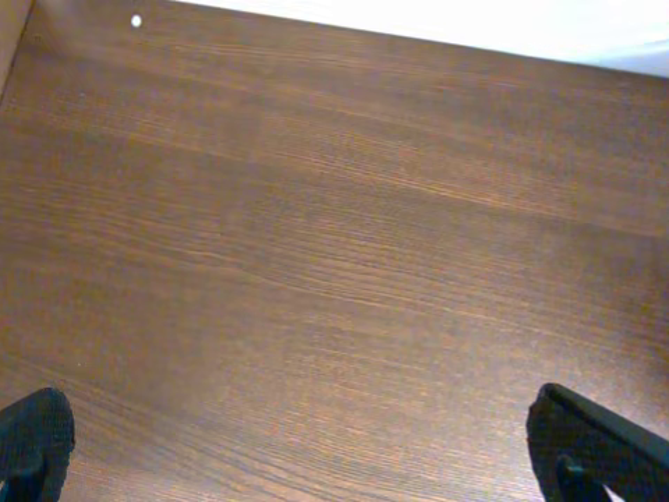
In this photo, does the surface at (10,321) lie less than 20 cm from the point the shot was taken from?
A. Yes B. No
B. No
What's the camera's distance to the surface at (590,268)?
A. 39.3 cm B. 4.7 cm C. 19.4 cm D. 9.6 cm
A. 39.3 cm
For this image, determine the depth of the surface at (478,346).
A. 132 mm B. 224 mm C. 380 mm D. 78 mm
C. 380 mm
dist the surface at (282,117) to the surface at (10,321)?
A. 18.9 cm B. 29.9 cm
B. 29.9 cm
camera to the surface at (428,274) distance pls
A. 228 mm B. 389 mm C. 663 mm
B. 389 mm
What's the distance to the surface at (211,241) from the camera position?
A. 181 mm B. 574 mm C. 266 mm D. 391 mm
D. 391 mm
